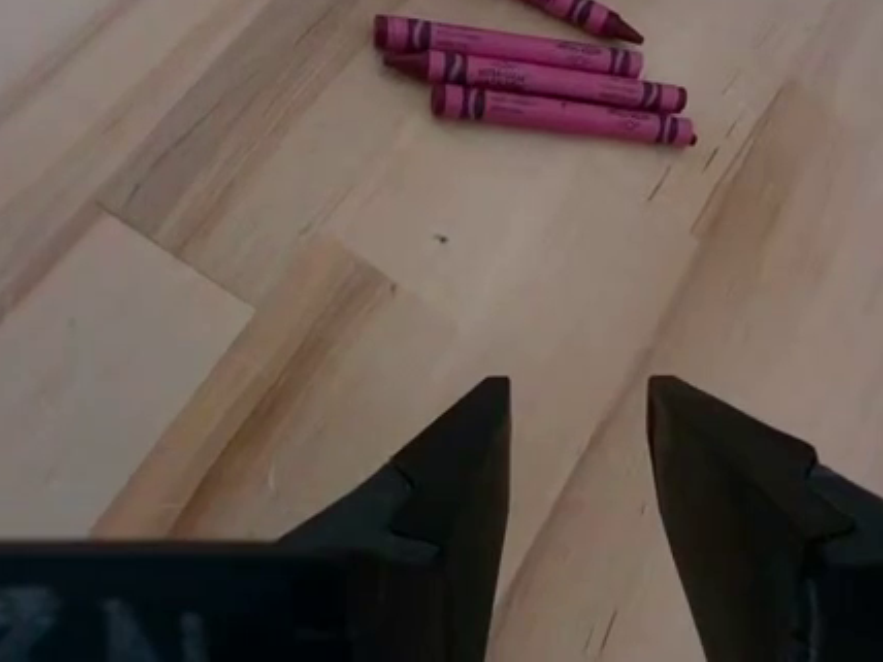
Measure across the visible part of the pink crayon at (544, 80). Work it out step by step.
True size ≈ 9.1 cm
Edge pixels: (384, 60), (685, 99)
Apparent size = √((685 − 384)² + (99 − 60)²) = 304 px
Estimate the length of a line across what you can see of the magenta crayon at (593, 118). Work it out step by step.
True size ≈ 8.0 cm
Edge pixels: (431, 99), (691, 131)
Apparent size = √((691 − 431)² + (131 − 99)²) = 262 px
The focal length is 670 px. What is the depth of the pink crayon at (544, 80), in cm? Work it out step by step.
Depth = focal length × true size / apparent size = 670 × 9.1 / 304 = 20.1 cm
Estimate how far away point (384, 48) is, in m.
0.18
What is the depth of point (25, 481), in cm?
14.5
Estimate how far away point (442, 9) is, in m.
0.19
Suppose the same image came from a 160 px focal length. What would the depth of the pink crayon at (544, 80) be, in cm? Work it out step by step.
Depth = focal length × true size / apparent size = 160 × 9.1 / 304 = 4.8 cm
